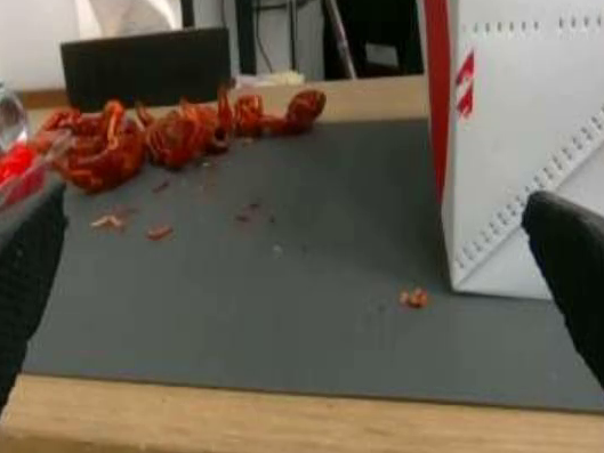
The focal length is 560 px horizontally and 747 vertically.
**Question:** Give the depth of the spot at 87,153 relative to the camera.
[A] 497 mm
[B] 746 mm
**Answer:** A

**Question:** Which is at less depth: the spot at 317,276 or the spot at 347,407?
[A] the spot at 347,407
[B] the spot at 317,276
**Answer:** A

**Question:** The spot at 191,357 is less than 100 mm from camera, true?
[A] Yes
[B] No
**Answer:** B

